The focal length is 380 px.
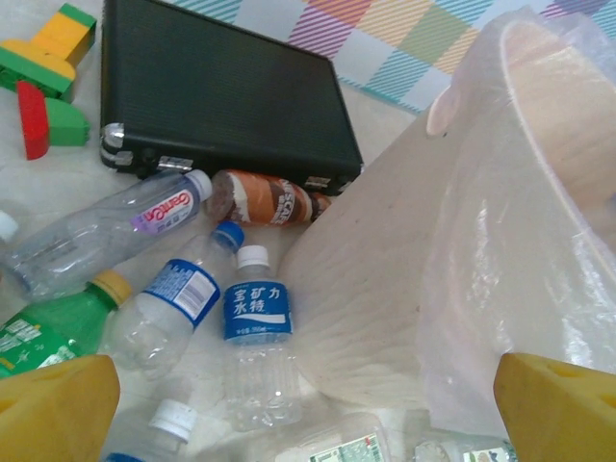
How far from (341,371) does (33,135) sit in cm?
33.5

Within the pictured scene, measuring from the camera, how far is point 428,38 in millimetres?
631

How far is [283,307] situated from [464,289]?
0.614 ft

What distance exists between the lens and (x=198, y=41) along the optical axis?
0.420 metres

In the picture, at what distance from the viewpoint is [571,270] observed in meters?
0.148

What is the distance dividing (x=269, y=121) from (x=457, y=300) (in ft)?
1.011

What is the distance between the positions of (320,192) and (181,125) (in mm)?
187

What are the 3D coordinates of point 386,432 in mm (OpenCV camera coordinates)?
(91, 217, 406)

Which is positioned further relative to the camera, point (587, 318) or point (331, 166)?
point (331, 166)

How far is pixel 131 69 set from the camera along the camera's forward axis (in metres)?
0.360

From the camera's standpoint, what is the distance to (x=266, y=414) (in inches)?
13.81

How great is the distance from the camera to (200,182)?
373 mm

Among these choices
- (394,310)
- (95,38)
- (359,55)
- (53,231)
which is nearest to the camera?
(394,310)

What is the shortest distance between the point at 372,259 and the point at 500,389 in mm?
171

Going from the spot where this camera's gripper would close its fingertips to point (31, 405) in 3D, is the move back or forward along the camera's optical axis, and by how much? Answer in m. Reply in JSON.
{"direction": "back", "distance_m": 0.027}

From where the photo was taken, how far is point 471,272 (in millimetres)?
177

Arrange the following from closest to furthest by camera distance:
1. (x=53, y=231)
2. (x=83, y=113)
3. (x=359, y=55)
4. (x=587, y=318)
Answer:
1. (x=587, y=318)
2. (x=53, y=231)
3. (x=83, y=113)
4. (x=359, y=55)

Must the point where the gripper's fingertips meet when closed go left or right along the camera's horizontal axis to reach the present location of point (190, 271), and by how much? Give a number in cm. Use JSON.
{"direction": "left", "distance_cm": 9.4}

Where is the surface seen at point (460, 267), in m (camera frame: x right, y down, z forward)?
(0.076, 0.017, 0.181)

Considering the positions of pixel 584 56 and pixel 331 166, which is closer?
pixel 584 56

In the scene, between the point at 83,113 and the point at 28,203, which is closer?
the point at 28,203

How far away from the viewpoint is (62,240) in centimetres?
28.7

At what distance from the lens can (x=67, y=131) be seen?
347 mm

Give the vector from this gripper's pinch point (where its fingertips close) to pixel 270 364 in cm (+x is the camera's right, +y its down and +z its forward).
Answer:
(-3.2, 9.5, 27.8)

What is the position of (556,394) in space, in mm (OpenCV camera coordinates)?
(49, 31, 72)

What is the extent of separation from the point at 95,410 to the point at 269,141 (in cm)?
35.5

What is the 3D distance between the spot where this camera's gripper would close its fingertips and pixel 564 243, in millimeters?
122
